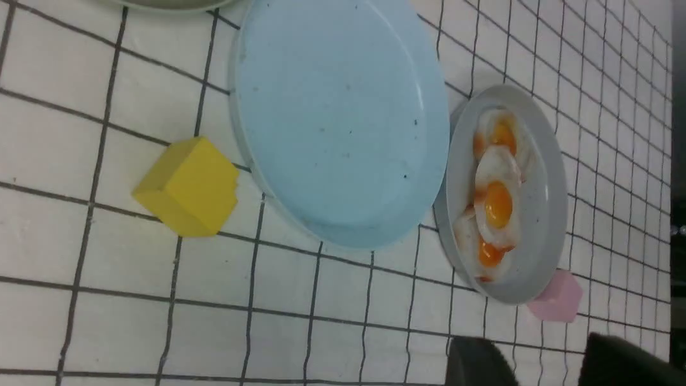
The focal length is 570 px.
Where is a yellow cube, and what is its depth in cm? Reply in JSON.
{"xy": [189, 186], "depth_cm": 26.6}
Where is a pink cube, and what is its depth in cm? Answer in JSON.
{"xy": [555, 298], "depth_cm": 50.5}
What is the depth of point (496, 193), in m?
0.465
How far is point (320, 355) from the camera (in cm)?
36.2
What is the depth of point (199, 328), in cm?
30.7
